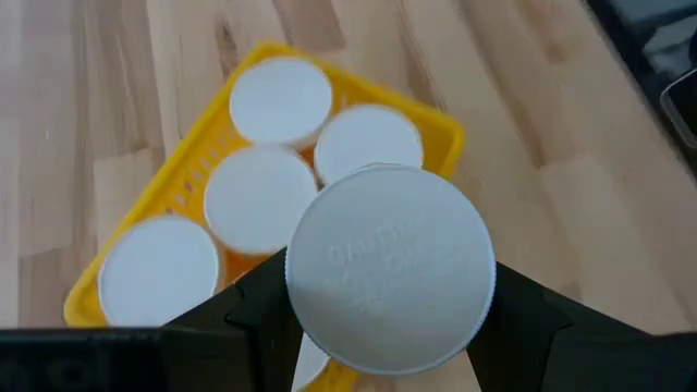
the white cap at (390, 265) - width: 4 cm.
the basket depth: 15 cm.
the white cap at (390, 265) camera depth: 7 cm.
